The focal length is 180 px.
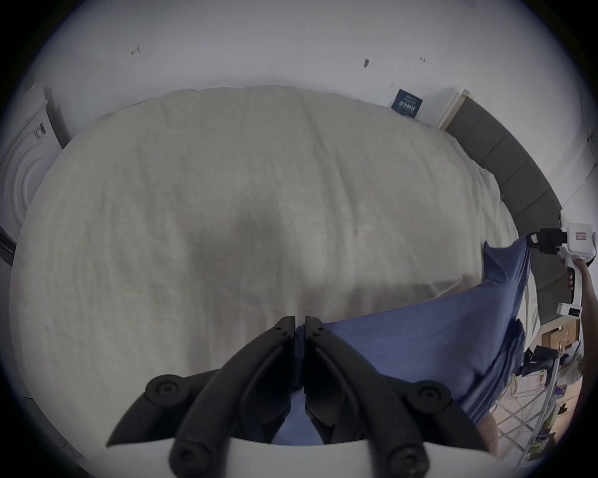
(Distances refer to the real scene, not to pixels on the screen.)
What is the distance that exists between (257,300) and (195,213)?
13.8 centimetres

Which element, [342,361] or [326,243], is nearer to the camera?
[342,361]

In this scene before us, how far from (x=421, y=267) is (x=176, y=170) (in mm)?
419

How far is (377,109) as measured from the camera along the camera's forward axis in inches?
22.56

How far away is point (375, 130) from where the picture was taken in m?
0.433

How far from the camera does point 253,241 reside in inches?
8.24

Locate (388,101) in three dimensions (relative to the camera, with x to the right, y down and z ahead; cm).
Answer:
(44.1, -69.3, 67.0)

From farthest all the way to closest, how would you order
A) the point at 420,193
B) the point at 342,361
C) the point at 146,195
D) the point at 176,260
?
the point at 420,193
the point at 146,195
the point at 176,260
the point at 342,361

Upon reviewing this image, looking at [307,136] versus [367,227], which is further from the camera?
[307,136]

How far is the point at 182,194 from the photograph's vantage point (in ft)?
0.732

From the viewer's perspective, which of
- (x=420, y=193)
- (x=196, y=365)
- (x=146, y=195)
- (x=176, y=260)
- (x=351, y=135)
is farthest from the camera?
(x=351, y=135)

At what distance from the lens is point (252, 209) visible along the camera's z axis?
229 millimetres

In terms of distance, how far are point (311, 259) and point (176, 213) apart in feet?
0.613

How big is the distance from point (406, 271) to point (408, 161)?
0.311m

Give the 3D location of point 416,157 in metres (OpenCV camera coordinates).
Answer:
(0.325, -0.230, 0.406)

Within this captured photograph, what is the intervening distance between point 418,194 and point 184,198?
1.376 feet

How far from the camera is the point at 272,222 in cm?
22.6

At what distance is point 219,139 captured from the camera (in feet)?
0.965

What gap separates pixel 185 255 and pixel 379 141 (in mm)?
482

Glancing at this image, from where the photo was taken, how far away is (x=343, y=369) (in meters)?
0.057

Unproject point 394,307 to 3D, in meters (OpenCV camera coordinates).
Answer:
(0.123, 0.087, 0.201)

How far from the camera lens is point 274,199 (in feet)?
0.796

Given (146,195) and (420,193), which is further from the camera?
(420,193)
